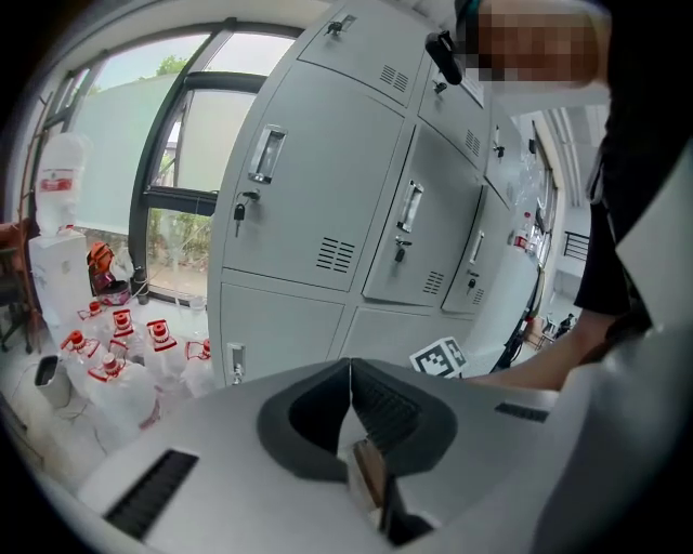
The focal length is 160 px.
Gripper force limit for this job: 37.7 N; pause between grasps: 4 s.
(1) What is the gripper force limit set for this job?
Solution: 37.7 N
(2) I want the one farther from the camera, point (415, 173) or point (291, 131).
Solution: point (415, 173)
(3) How much greater is the camera distance to point (196, 295) than to the lockers seen at (314, 184) in inches? No need to be exact. Number only.
Solution: 15
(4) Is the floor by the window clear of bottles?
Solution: No, several large clear bottles stand on the floor there.
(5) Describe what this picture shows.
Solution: A wide-angle view from a gripper shows a bank of grey metal lockers with keys in their locks, a person standing at the right, and large clear bottles with red caps near a window on the left.
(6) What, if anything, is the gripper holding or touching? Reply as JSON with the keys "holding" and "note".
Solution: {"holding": null, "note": "No object is clearly seen gripped between the dark jaws."}
